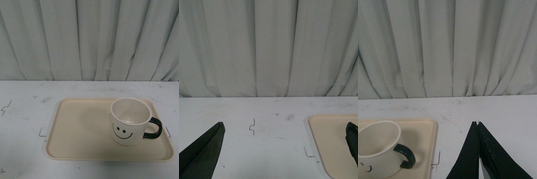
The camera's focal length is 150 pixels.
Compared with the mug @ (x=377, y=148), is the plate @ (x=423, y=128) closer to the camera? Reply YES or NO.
NO
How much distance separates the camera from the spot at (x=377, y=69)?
About 50.0 cm
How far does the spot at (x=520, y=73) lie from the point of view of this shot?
About 49.1 cm
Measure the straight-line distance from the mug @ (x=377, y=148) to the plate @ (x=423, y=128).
About 12.7 cm
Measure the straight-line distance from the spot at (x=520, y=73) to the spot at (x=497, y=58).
About 11.0 cm
